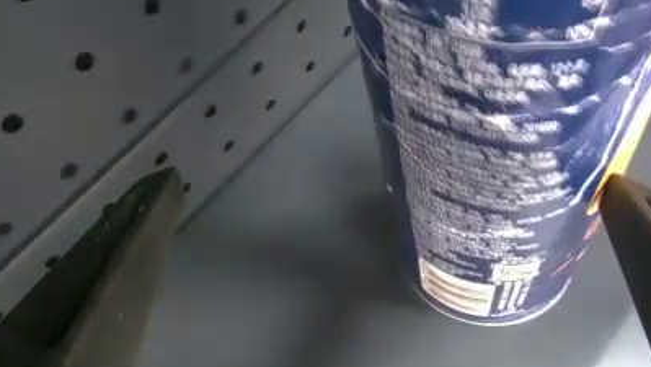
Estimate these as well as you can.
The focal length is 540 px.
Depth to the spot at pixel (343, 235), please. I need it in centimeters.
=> 22.4 cm.
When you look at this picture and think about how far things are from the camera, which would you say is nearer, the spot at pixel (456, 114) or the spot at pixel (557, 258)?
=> The spot at pixel (456, 114).
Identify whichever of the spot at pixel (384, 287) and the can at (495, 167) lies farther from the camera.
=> The spot at pixel (384, 287).
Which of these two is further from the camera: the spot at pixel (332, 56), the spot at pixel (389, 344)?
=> The spot at pixel (332, 56).
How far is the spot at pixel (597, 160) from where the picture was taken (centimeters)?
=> 10.7 cm.
